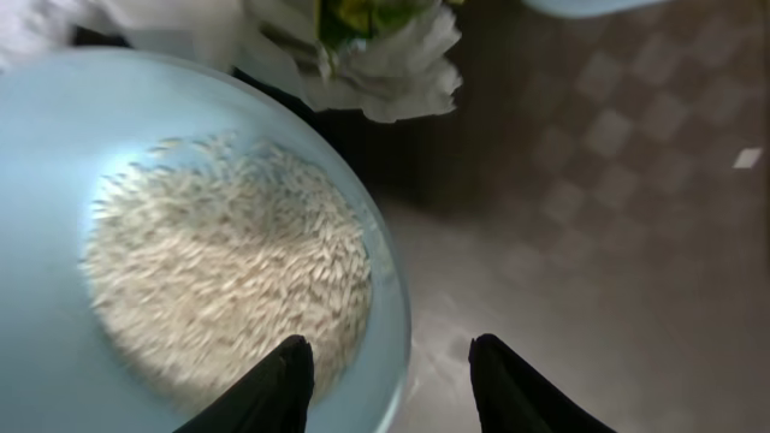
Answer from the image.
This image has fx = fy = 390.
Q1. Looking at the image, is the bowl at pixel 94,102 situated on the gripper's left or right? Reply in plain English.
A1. Left for the bowl at pixel 94,102.

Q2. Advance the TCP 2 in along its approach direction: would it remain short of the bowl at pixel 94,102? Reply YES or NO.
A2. NO

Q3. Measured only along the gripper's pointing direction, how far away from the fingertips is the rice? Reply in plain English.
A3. The rice is 1.2 in ahead.

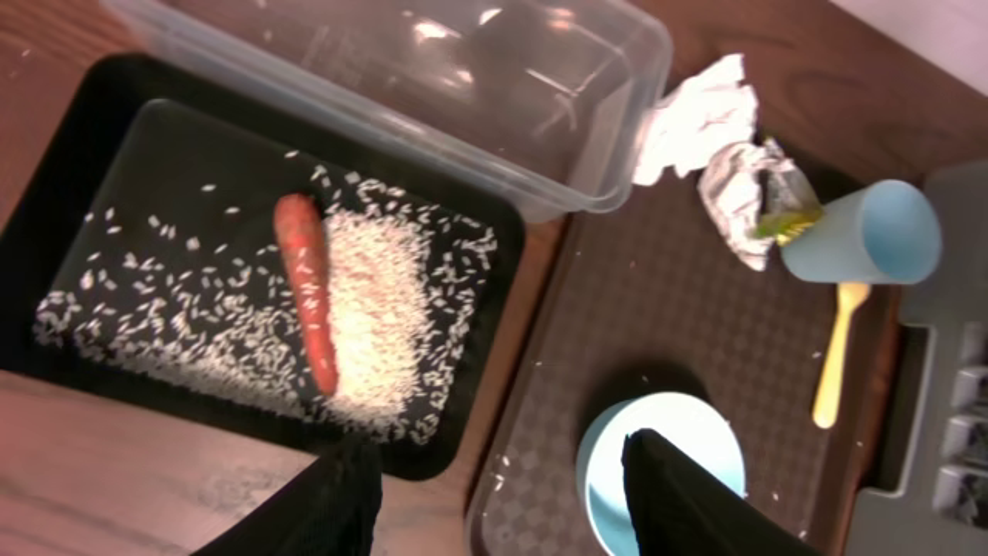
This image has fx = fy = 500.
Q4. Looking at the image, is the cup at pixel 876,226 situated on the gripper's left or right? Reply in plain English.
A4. Right for the cup at pixel 876,226.

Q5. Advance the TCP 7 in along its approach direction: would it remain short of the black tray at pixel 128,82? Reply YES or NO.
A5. YES

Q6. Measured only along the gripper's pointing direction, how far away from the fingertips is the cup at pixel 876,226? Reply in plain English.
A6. The cup at pixel 876,226 is 11.5 in ahead.

